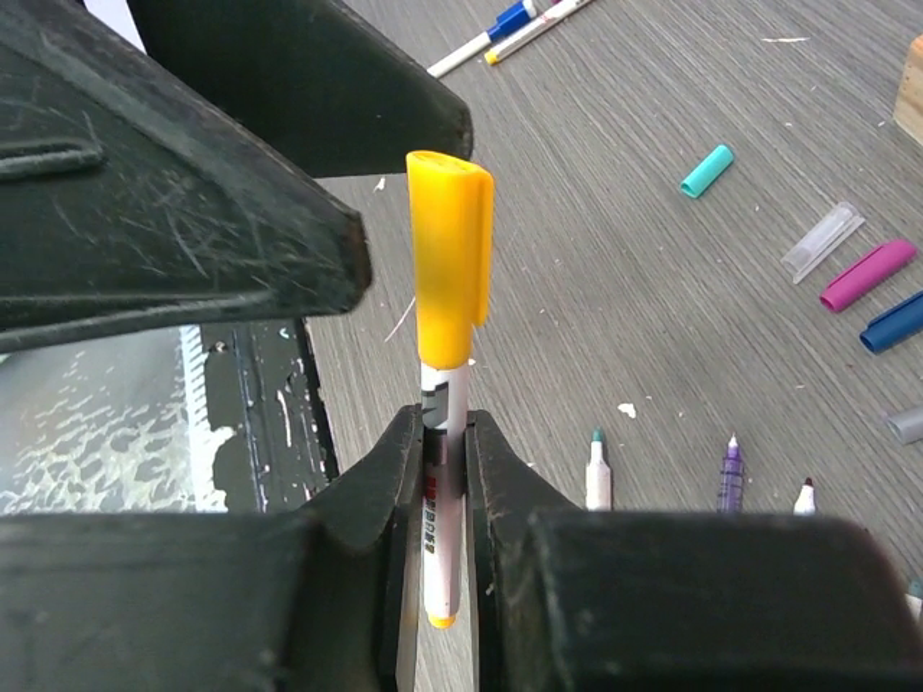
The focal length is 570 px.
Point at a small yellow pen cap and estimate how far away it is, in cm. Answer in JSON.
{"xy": [450, 188], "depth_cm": 9.3}
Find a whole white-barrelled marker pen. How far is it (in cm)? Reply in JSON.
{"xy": [597, 469], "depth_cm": 29.7}
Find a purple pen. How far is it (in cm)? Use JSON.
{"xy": [731, 467], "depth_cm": 26.6}
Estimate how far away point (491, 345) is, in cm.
36.3
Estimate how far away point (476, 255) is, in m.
0.102
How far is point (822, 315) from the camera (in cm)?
27.5
